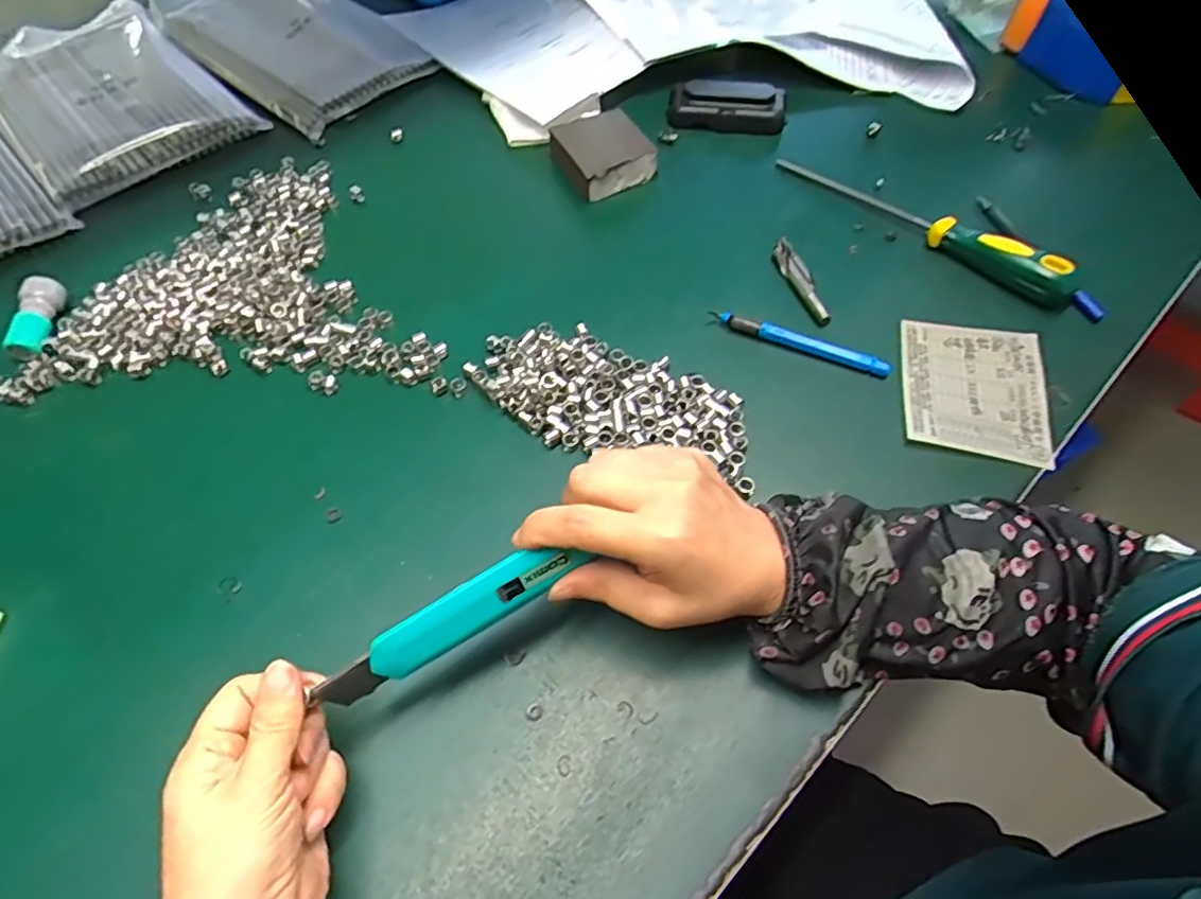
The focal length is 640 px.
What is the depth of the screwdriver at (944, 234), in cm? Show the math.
Edges: (784, 159), (1076, 304)
Physical size parallel to the image plane ≈ 25.1 cm
Apparent size = √((1076 - 784)² + (304 - 159)²) = 326 px
Depth = focal length · physical size / apparent size = 640 · 25.1 / 326 = 49.3 cm
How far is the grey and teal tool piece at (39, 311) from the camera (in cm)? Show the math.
Edges: (46, 276), (22, 357)
Physical size parallel to the image plane ≈ 6.0 cm
Apparent size = √((46 - 22)² + (357 - 276)²) = 84 px
Depth = focal length · physical size / apparent size = 640 · 6.0 / 84 = 45.7 cm
